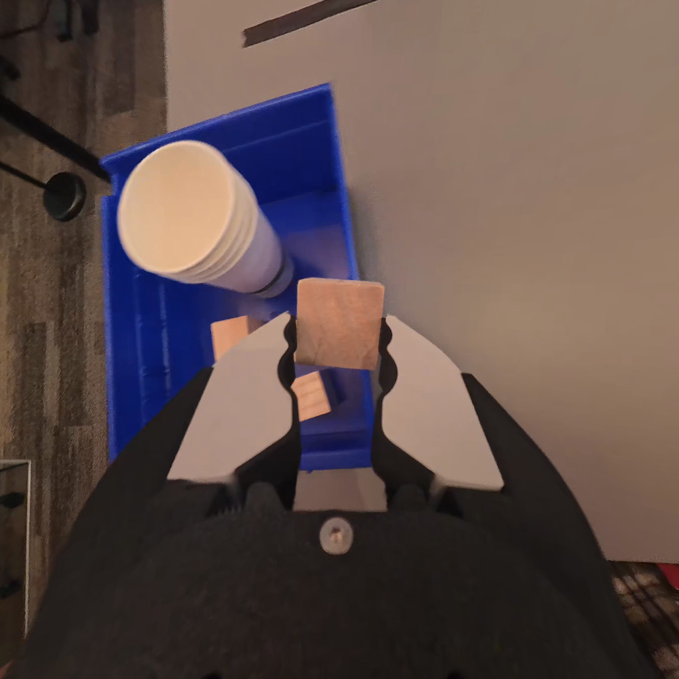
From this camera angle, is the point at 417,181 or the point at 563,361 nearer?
the point at 563,361

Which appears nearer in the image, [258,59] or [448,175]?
[448,175]

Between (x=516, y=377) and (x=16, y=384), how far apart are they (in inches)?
83.48

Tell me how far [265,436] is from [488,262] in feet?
0.91

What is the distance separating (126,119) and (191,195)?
177.5cm

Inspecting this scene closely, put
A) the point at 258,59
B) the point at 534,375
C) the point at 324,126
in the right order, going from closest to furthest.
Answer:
the point at 324,126, the point at 534,375, the point at 258,59

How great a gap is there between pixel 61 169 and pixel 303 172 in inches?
76.08

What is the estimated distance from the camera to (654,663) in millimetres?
263

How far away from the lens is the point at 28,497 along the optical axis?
134.1 centimetres

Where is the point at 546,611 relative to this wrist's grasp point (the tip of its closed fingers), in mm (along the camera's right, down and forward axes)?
(31, 50, -102)

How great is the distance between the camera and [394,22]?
1.016 feet

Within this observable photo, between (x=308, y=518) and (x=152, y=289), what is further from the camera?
(x=152, y=289)

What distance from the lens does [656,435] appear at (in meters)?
0.24

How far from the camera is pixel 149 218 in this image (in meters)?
0.19

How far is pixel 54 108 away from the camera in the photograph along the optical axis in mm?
1471

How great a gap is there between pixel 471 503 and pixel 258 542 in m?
0.04

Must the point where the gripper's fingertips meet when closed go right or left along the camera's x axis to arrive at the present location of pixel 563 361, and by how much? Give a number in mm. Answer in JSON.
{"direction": "right", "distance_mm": 201}

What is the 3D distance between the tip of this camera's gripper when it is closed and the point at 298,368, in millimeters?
172

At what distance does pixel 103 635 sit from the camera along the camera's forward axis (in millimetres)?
38

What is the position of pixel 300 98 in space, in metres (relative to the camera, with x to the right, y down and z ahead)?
(-0.030, -0.182, 0.214)

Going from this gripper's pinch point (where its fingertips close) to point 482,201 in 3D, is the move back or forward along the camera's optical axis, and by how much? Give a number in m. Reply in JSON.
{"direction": "forward", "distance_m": 0.135}

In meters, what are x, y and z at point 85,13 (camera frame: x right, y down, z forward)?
(-1.289, -1.649, 1.443)

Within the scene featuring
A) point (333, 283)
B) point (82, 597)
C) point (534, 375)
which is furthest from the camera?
point (534, 375)

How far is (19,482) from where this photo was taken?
136.1 cm

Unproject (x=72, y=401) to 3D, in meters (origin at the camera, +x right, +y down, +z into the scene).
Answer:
(-1.248, 0.289, 1.333)

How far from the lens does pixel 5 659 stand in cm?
129.7

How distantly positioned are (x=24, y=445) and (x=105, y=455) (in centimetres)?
49.2
